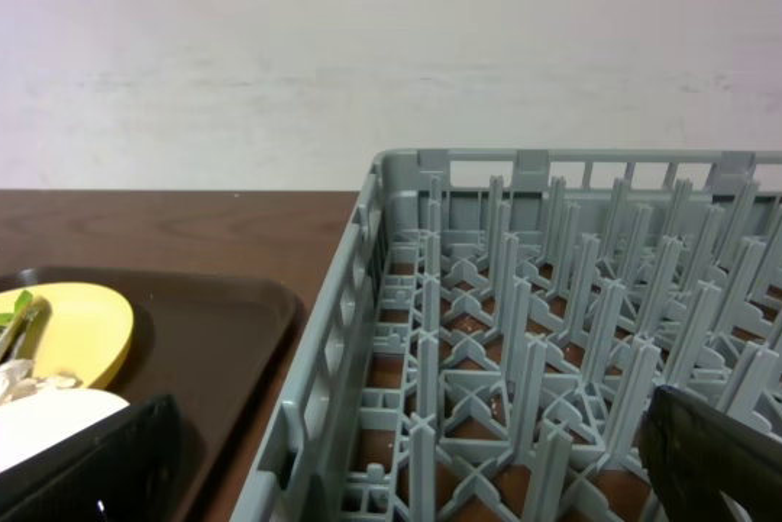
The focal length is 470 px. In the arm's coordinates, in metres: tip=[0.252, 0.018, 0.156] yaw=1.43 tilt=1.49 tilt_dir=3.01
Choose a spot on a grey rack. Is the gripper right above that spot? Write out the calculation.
Grey rack: at (542, 296)
Going straight down, the gripper lands: below the picture
Error right in the picture ≈ 0.104 m
Error up in the picture ≈ 0.256 m
Picture right, in the arm's axes = (cos(yaw), sin(yaw)) = (cos(1.43), sin(1.43)) = (0.140, 0.990)
Picture up, in the arm's axes = (-sin(yaw), cos(yaw)) = (-0.990, 0.140)
Move = error right × picture right + error up × picture up = 0.104 × (0.140, 0.990) + 0.256 × (-0.990, 0.140) = (-0.239, 0.139) m
Target = tip + move = (0.252, 0.018) + (-0.239, 0.139) = (0.013, 0.157) m
Distance to move = √((-0.239)² + 0.139²) = 0.276 m
Lined up (within 0.02 m)? 0.276 ≥ 0.02, so no
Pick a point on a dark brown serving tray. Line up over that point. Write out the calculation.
Dark brown serving tray: at (213, 321)
Going straight down, the gripper lands: below the picture
Error right in the picture ≈ -0.168 m
Error up in the picture ≈ 0.247 m
Picture right, in the arm's axes = (cos(yaw), sin(yaw)) = (cos(1.43), sin(1.43)) = (0.140, 0.990)
Picture up, in the arm's axes = (-sin(yaw), cos(yaw)) = (-0.990, 0.140)
Move = error right × picture right + error up × picture up = -0.168 × (0.140, 0.990) + 0.247 × (-0.990, 0.140) = (-0.268, -0.132) m
Target = tip + move = (0.252, 0.018) + (-0.268, -0.132) = (-0.016, -0.114) m
Distance to move = √((-0.268)² + (-0.132)²) = 0.299 m
Lined up to begin with (within 0.02 m)? 0.299 ≥ 0.02, so no
